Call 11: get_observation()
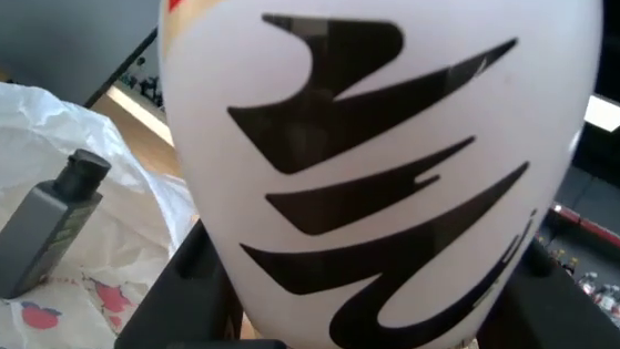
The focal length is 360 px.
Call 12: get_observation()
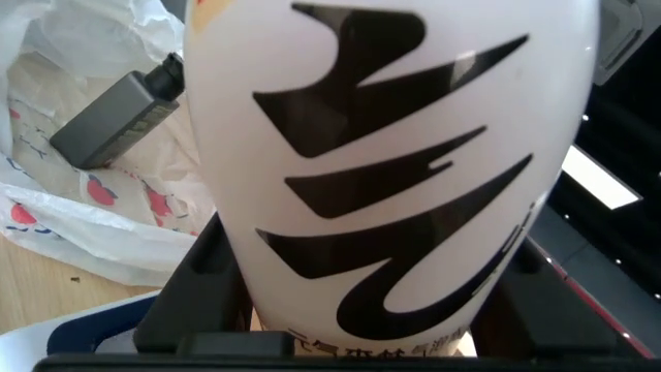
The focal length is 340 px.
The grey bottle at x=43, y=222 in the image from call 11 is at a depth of 323 mm.
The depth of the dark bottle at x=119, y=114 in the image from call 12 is 309 mm.
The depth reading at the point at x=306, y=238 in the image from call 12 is 61 mm.
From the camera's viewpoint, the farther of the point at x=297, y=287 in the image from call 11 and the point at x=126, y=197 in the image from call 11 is the point at x=126, y=197 in the image from call 11.
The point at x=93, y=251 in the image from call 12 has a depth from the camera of 223 mm.
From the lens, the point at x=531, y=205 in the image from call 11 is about 59 mm away.
